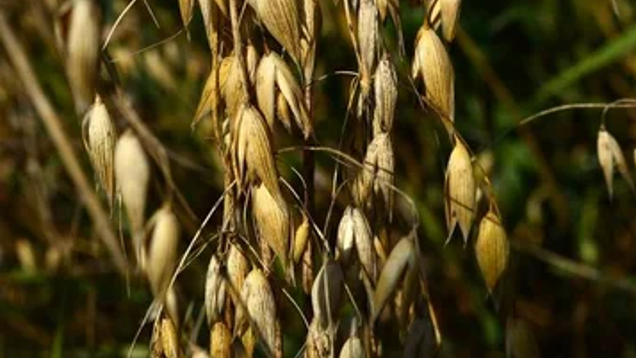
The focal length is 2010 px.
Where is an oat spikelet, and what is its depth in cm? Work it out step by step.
Location: (132, 180)
Endpoints: (129, 130), (138, 250)
Apparent span = sqrt((138 - 129)^2 + (250 - 130)^2) = 120 px
Physical span: about 2.2 cm
Distance from the camera = focal length * physical span / apparent span = 2010 * 2.2 / 120 = 36.9 cm
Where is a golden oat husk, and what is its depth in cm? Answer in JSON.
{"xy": [81, 43], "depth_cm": 35.7}
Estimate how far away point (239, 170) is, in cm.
40.7
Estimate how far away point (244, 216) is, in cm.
41.8
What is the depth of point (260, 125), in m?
0.402
